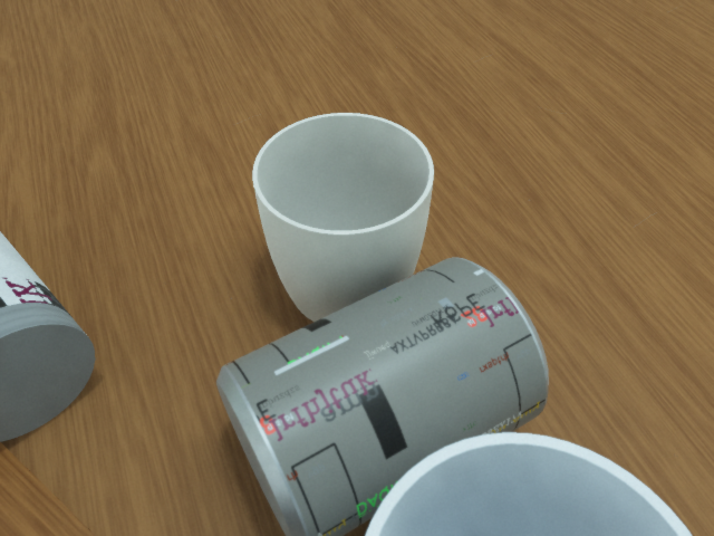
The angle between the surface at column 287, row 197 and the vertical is 5 degrees.
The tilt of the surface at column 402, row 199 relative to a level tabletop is 85 degrees.
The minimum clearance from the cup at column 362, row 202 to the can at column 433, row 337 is 0.7 cm.
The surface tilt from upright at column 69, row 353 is 0 degrees.
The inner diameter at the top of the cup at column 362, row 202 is 7.4 cm.
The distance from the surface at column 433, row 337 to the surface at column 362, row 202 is 12.7 cm.
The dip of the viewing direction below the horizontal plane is 50 degrees.
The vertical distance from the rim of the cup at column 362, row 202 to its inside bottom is 7.6 cm.
